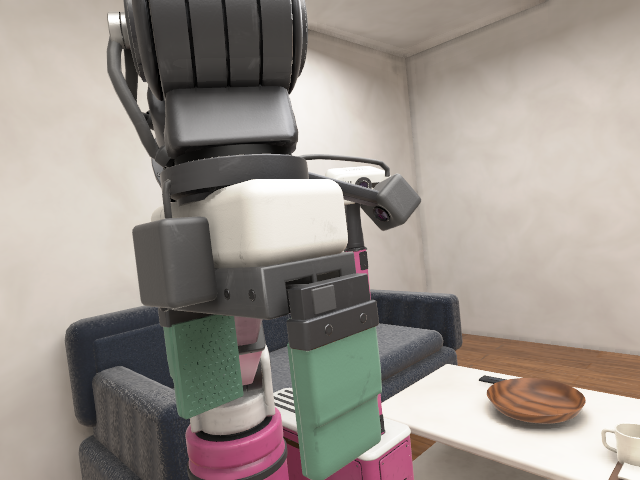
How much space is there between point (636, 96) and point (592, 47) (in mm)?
479

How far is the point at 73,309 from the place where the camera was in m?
2.188

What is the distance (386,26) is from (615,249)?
2.430 m

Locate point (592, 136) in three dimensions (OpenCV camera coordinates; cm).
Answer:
(201.1, -76.4, 323.3)

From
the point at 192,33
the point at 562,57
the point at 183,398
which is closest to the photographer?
the point at 192,33

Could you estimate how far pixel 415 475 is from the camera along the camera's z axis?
175.4 cm

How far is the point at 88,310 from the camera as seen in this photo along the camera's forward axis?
2.236m

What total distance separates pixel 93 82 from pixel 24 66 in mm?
304

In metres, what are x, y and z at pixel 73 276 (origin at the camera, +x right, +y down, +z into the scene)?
(-1.234, 0.183, 2.194)

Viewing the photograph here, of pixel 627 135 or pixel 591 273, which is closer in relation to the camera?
pixel 627 135

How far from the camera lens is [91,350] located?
2028 millimetres

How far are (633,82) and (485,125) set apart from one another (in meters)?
1.065

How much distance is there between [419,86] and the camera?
4.205m

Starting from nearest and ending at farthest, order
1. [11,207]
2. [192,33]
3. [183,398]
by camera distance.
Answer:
[192,33], [183,398], [11,207]

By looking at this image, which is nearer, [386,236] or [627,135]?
[627,135]

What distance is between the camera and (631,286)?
3164 mm

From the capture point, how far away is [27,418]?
2.038 meters

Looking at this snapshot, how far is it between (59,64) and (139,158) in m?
0.574

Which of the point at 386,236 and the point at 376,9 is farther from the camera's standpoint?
the point at 386,236

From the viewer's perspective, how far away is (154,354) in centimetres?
221.6

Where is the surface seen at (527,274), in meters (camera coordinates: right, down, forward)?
(1.743, 0.290, 3.679)

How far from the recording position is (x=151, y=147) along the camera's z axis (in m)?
0.200

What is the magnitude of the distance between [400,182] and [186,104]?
129 mm
